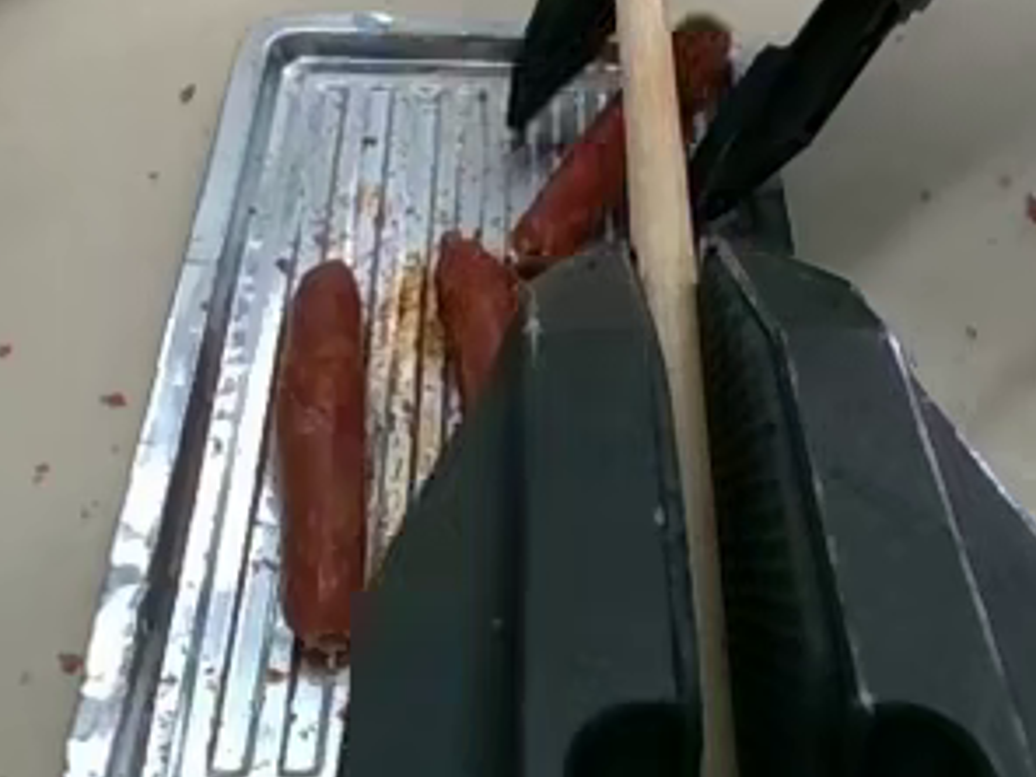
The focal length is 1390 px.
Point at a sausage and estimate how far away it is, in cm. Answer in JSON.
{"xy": [320, 358], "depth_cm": 28.6}
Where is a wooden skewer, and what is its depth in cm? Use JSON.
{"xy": [638, 5], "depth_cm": 13.9}
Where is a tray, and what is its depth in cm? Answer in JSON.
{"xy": [358, 131], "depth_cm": 36.4}
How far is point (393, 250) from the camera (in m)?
0.332
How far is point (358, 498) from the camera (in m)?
0.267
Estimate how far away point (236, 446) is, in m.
0.286
